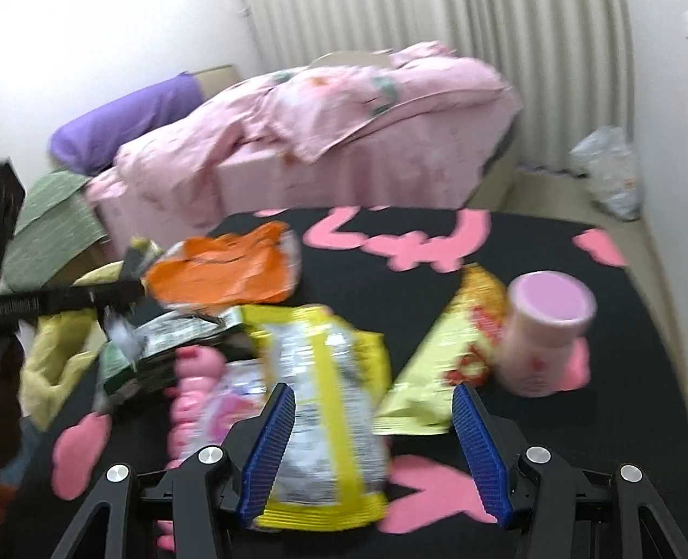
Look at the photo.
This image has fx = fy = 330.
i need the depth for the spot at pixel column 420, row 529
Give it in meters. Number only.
0.132
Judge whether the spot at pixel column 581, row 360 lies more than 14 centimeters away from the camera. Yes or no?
yes
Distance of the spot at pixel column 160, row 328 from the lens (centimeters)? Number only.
25.3
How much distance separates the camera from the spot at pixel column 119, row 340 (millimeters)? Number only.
165
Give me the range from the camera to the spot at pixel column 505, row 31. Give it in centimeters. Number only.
141.9
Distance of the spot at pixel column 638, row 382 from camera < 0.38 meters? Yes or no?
yes
